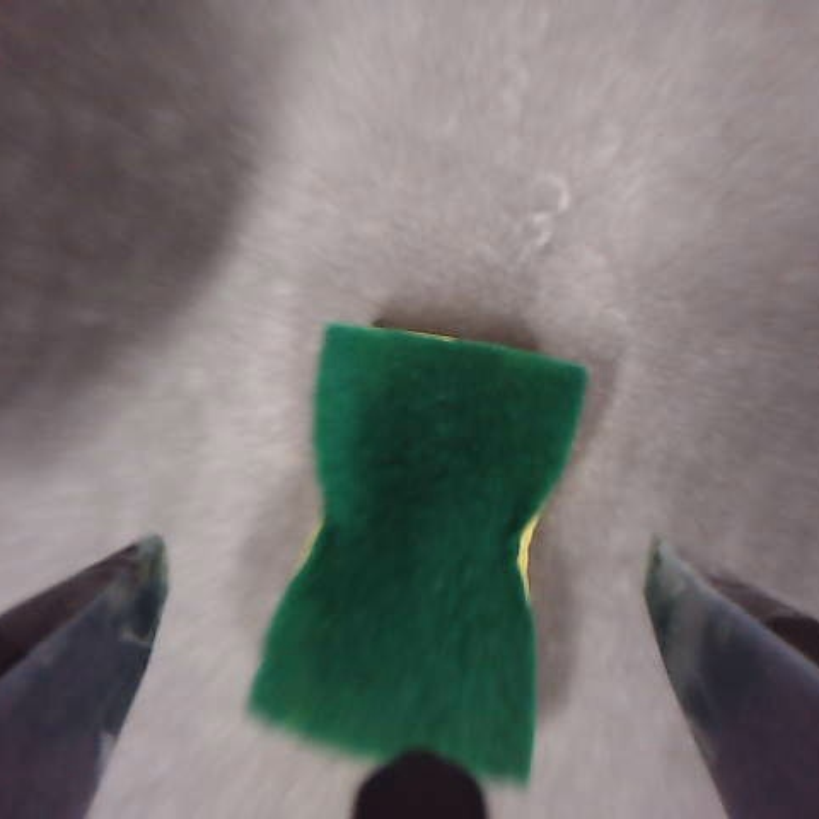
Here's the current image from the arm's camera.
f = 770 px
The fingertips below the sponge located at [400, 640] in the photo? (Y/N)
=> N
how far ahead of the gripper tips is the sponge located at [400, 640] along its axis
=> 3cm
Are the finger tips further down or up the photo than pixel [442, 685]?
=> up
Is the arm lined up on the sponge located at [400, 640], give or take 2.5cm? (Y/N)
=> N
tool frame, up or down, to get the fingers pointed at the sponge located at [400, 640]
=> down
